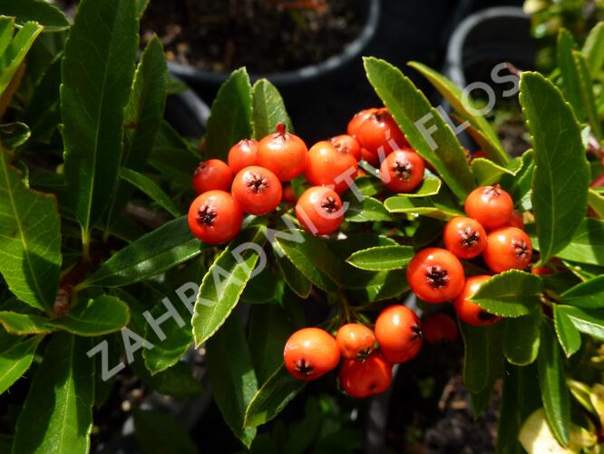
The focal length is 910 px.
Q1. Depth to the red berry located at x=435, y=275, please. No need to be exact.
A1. 148 millimetres

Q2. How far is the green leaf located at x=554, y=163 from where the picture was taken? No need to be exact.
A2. 153 millimetres

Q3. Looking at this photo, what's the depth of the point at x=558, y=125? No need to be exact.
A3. 150 millimetres

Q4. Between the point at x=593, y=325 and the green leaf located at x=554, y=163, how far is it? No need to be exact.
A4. 28 millimetres

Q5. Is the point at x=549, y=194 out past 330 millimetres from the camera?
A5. Nope

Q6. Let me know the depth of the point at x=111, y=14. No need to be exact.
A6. 154 millimetres

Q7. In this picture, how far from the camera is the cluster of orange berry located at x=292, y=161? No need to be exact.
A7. 150 millimetres

